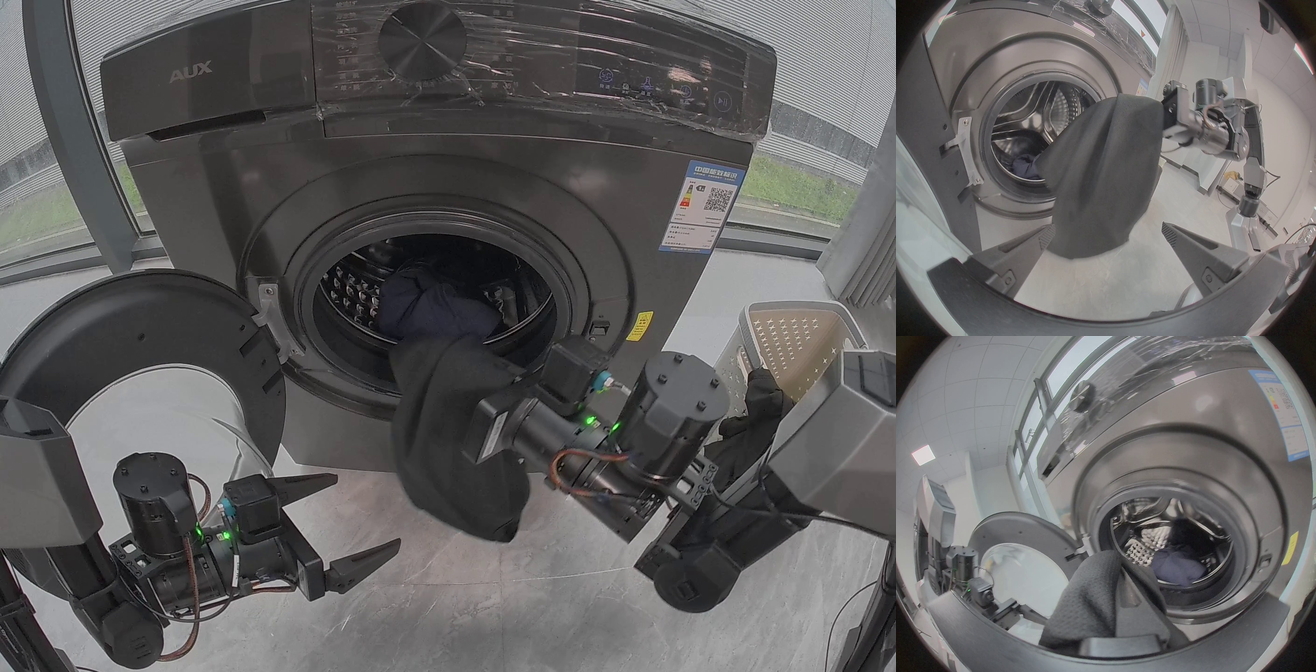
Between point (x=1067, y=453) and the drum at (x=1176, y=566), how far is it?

Approximately 425 millimeters.

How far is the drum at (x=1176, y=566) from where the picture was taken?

Approximately 287 millimeters.

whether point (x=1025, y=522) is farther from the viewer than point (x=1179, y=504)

Nope.

